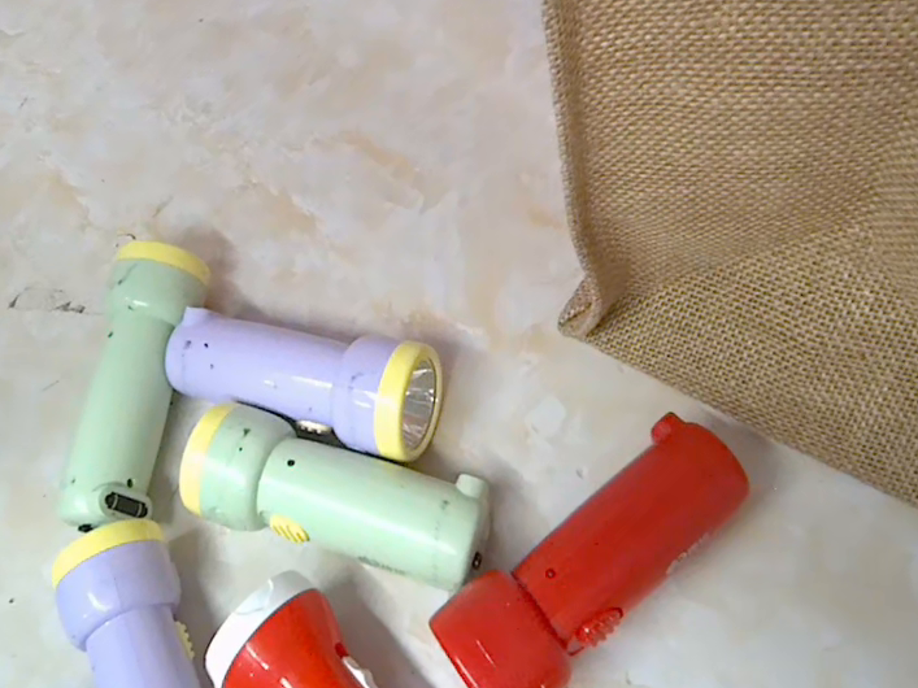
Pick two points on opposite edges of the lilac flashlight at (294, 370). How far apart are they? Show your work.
Actual span ≈ 12.3 cm
Opposite edges: (171, 337), (439, 410)
Span in pixels = √((439 − 171)² + (410 − 337)²) = 278 px
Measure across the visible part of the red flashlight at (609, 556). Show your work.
Actual span ≈ 11.9 cm
Opposite edges: (464, 681), (731, 453)
Span in pixels = √((731 − 464)² + (681 − 453)²) = 351 px
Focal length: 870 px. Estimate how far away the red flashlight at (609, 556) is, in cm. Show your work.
Distance = focal length × actual span / span in pixels = 870 × 11.9 / 351 = 29.5 cm
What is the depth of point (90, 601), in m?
0.33
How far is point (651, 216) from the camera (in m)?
0.30
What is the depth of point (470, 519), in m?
0.32
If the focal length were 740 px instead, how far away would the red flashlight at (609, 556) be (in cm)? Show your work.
Distance = focal length × actual span / span in pixels = 740 × 11.9 / 351 = 25.1 cm
